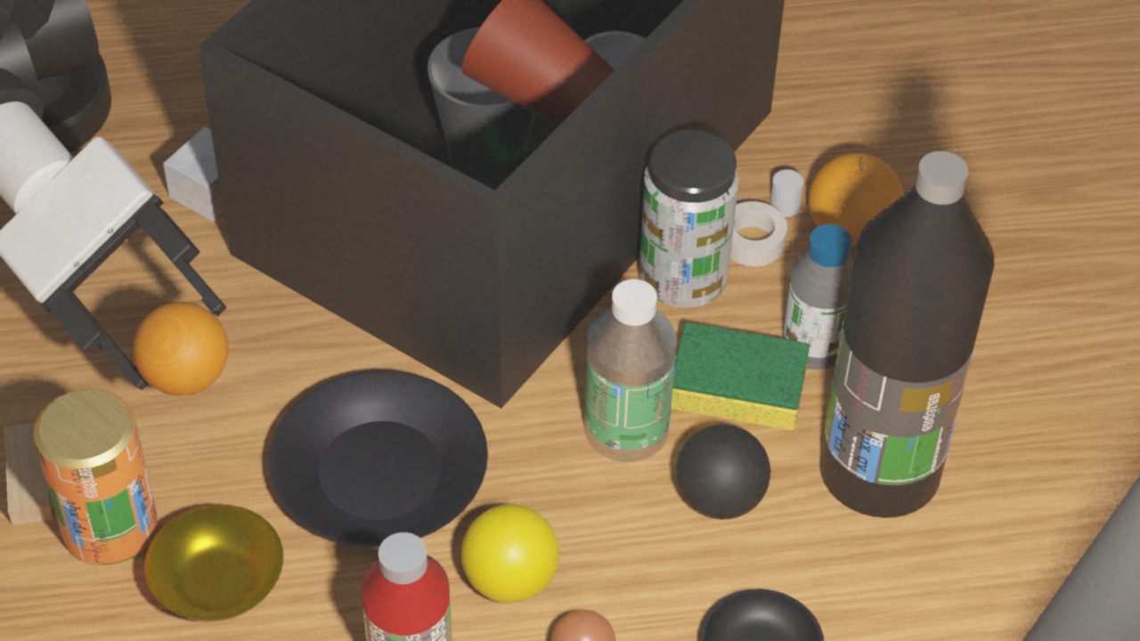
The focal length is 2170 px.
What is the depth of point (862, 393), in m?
1.447
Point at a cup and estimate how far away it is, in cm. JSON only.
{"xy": [475, 126], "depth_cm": 168.4}
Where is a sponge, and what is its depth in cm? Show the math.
Position in the image: (739, 376)
Endpoints: (731, 418), (746, 332)
Span in pixels = √((746 − 731)² + (418 − 332)²) = 87 px
Actual span ≈ 6.6 cm
Depth = focal length × actual span / span in pixels = 2170 × 6.6 / 87 = 164.6 cm
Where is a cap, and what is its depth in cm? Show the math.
Position in the image: (786, 192)
Endpoints: (783, 216), (789, 170)
Span in pixels = √((789 − 783)² + (216 − 170)²) = 46 px
Actual span ≈ 3.7 cm
Depth = focal length × actual span / span in pixels = 2170 × 3.7 / 46 = 174.5 cm
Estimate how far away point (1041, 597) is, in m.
1.497
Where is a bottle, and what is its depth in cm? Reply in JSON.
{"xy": [820, 295], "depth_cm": 155.9}
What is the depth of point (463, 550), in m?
1.463
